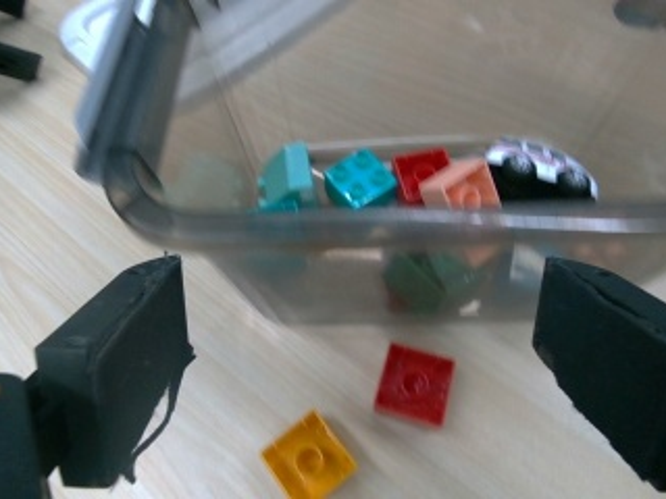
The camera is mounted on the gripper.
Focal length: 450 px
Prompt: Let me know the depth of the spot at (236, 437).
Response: 22.5 cm.

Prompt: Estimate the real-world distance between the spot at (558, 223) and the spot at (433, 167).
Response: 14.4 cm.

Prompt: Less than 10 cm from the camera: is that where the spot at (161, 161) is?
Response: No.

